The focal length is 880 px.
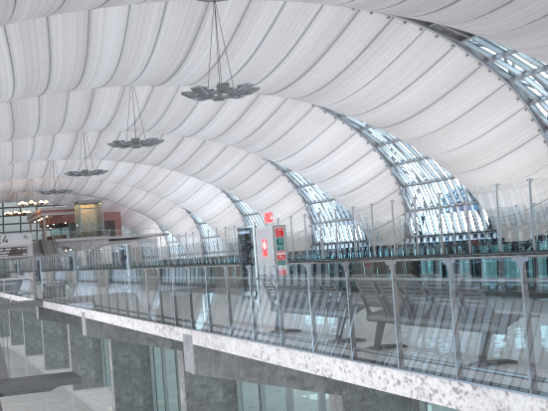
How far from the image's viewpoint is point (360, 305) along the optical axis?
30.5ft

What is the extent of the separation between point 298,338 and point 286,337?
0.37 m

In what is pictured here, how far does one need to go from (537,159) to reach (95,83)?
28.3 metres

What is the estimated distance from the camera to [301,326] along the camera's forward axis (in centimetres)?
1070

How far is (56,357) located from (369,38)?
26.5 metres

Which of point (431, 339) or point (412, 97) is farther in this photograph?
point (412, 97)

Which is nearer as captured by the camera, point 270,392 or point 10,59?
point 270,392

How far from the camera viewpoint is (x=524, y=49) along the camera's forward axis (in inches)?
1740

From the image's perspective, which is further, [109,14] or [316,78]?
[316,78]

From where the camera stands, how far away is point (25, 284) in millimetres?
36531

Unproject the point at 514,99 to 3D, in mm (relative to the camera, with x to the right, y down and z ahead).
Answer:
(14503, -6400, 55044)

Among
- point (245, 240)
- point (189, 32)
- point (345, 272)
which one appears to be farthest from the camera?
point (189, 32)

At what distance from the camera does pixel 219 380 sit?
2549 cm

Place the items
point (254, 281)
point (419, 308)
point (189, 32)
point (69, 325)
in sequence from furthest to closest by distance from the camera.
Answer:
point (189, 32)
point (69, 325)
point (254, 281)
point (419, 308)

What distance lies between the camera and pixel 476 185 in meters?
61.5

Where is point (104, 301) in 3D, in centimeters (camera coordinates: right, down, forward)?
(-417, 235, 2144)

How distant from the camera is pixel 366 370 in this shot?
9274 mm

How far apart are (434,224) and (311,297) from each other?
9.39m

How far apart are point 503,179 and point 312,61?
53.5 feet

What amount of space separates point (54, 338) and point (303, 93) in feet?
71.8

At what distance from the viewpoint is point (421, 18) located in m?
42.5

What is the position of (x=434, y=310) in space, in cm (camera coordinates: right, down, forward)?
(143, 95, 803)

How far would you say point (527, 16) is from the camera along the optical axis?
39770 mm
